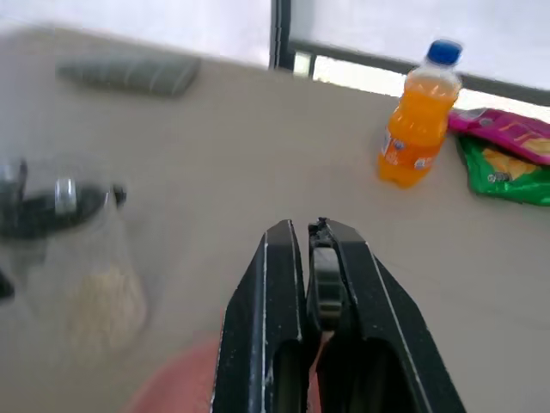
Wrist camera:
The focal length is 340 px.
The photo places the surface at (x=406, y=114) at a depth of 35.9 centimeters.
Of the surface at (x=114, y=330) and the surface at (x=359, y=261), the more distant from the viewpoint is the surface at (x=114, y=330).
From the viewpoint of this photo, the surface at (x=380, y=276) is 6.9 centimeters away.
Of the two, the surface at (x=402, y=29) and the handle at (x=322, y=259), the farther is the surface at (x=402, y=29).
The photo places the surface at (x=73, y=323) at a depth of 27.0 centimeters.
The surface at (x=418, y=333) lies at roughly 6.0 centimeters from the camera.
